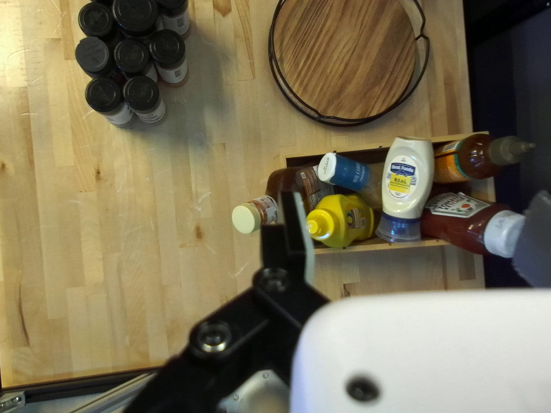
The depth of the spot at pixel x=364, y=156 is 60.1 cm.
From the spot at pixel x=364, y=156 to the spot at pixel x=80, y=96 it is 43.3 cm.
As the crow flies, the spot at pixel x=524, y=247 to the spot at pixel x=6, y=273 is 64.1 cm.
